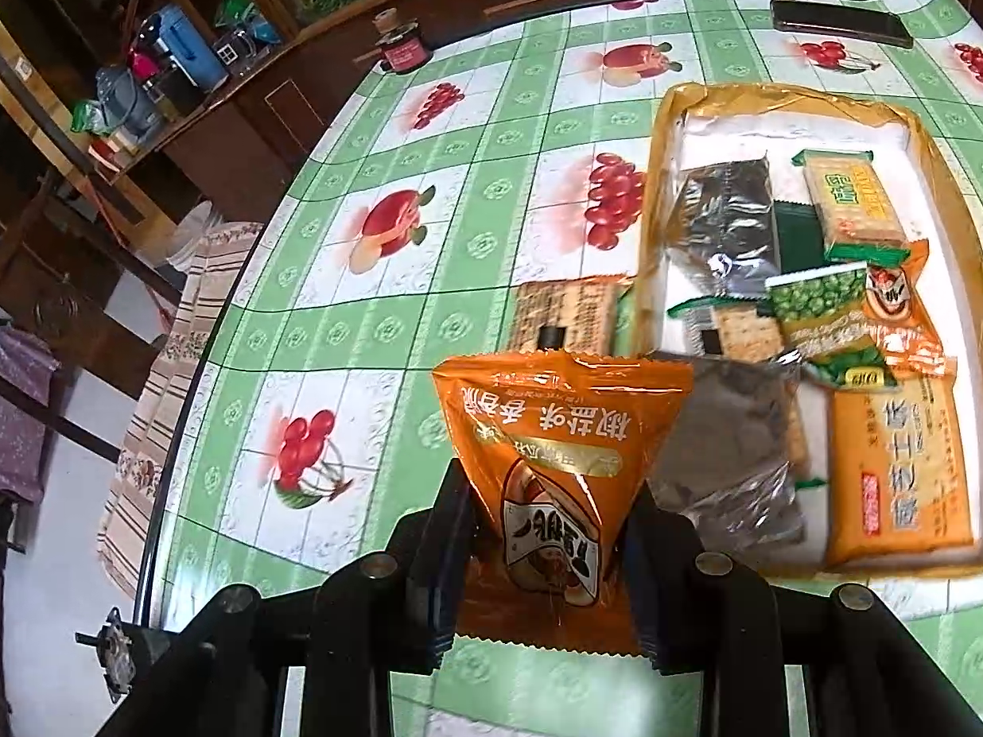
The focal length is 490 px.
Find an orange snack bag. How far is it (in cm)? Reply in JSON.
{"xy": [560, 444], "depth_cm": 9.7}
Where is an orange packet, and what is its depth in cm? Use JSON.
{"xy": [898, 476], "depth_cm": 16.5}
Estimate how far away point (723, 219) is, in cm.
24.1
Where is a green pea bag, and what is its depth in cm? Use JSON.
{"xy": [827, 304], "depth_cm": 19.9}
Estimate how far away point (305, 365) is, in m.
0.334
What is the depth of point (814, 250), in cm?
22.4
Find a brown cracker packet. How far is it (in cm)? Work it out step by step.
Pixel: (569, 312)
Opposite edges: (513, 311), (616, 315)
Span in pixels = √((616 - 513)² + (315 - 311)²) = 103 px
Real span ≈ 5.9 cm
Depth = focal length × real span / span in pixels = 490 × 5.9 / 103 = 28.1 cm
